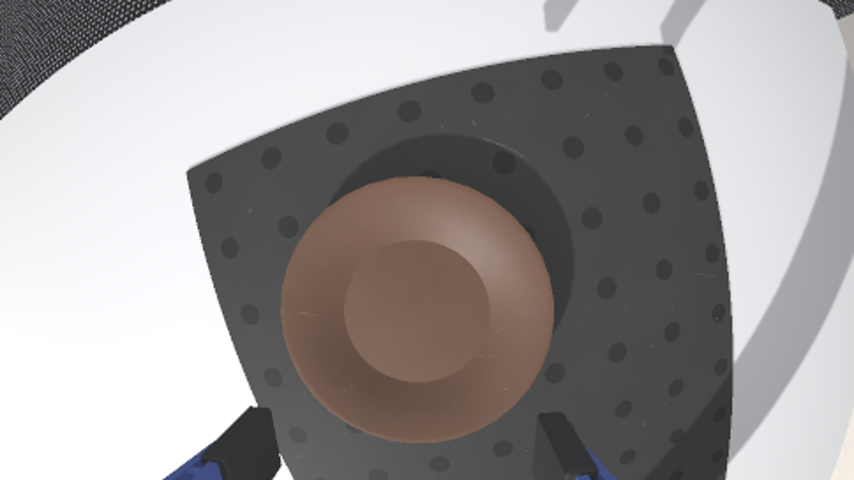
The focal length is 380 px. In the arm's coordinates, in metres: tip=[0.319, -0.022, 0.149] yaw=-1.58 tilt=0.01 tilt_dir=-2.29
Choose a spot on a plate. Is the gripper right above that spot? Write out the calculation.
Plate: pixel (417, 309)
Spot straight below the gripper: (422, 323)
Offset right in the picture ≈ -0.003 m
Offset up in the picture ≈ 0.008 m
Picture right, in the arm's axes = (cos(yaw), sin(yaw)) = (cos(-1.58), sin(-1.58)) = (-0.009, -1.000)
Picture up, in the arm's axes = (-sin(yaw), cos(yaw)) = (1.000, -0.009)
Move = offset right · picture right + offset up · picture up = -0.003 · (-0.009, -1.000) + 0.008 · (1.000, -0.009) = (0.008, 0.003) m
New position = tip + move = (0.319, -0.022) + (0.008, 0.003) = (0.327, -0.019) m
Distance to move = √(0.008² + 0.003²) = 0.009 m
Lined up (within 0.02 m)? 0.009 < 0.02, so yes
